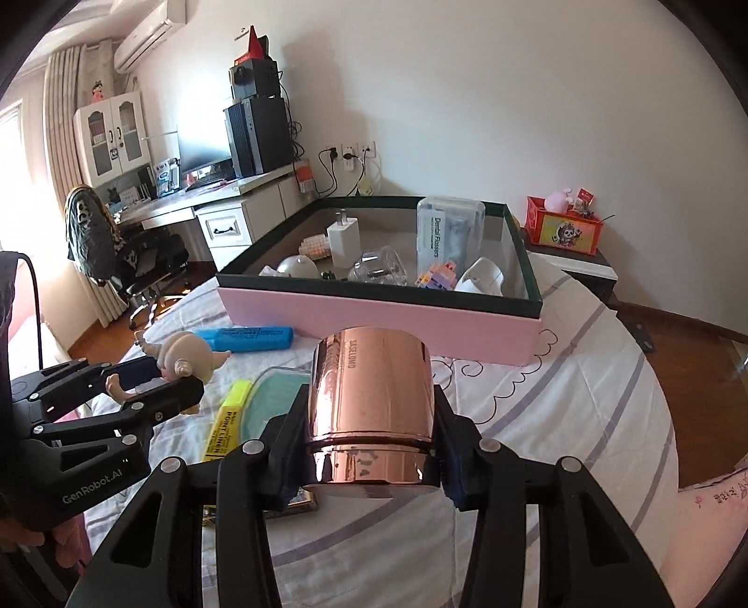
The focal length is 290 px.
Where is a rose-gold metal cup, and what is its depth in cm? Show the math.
Pixel: (372, 385)
Endpoints: (308, 414), (434, 411)
Apparent span = sqrt((434 - 308)^2 + (414 - 411)^2) = 126 px
Physical span: about 4.1 cm
Depth = focal length * physical span / apparent span = 290 * 4.1 / 126 = 9.4 cm
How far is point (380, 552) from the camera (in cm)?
11.2
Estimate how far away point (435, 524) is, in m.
0.122
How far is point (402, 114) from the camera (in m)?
1.060
